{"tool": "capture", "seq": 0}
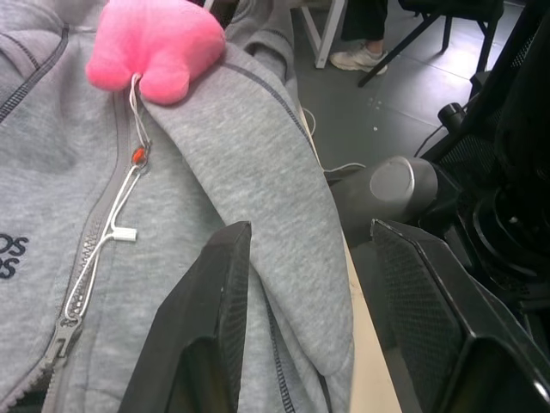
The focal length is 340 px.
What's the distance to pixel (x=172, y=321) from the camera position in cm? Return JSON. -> {"value_cm": 6.4}
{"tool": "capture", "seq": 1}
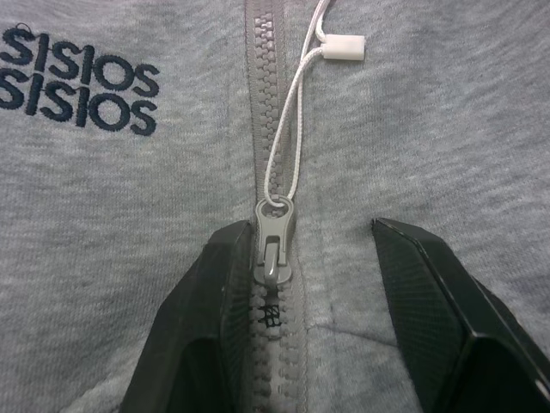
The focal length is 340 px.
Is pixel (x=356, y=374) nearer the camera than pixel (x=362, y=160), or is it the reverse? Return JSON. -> {"value": "pixel (x=356, y=374)"}
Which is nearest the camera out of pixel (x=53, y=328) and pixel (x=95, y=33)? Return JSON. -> {"value": "pixel (x=53, y=328)"}
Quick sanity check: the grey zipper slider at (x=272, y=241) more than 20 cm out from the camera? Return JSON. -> {"value": false}
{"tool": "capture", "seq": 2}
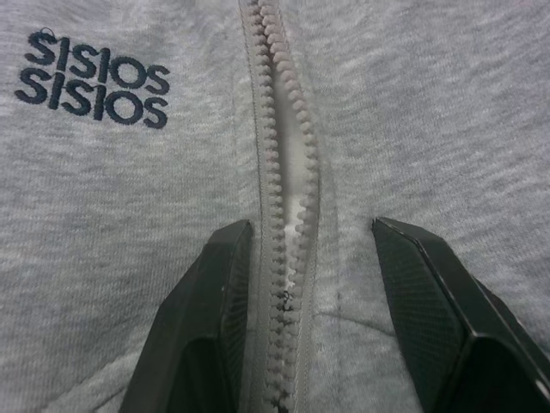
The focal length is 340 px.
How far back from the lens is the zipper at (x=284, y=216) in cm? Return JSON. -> {"value_cm": 10.3}
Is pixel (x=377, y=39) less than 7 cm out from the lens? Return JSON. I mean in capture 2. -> {"value": false}
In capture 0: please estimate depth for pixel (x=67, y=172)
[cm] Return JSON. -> {"value_cm": 20.8}
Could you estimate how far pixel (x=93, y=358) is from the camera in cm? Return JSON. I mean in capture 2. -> {"value_cm": 8.1}
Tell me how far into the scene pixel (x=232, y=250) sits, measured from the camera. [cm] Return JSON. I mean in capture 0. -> {"value_cm": 8.0}
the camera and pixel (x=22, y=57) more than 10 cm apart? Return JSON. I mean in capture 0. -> {"value": true}
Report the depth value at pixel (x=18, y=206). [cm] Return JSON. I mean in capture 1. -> {"value_cm": 9.2}
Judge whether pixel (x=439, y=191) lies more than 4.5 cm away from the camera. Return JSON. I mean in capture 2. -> {"value": true}
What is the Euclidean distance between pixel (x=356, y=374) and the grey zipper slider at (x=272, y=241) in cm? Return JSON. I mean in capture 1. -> {"value_cm": 4.3}
